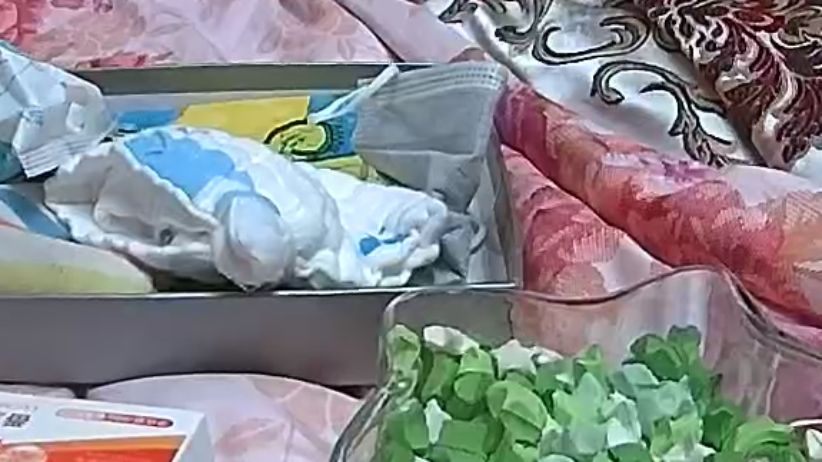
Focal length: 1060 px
Tapping the white cloth seen at 185,199 on its left edge sends it which way, toward the centre or away from the centre of the image?
=> toward the centre
For the longest reach from an image edge to the white cloth seen at 185,199, should the arm enter from the left or right edge?
=> right
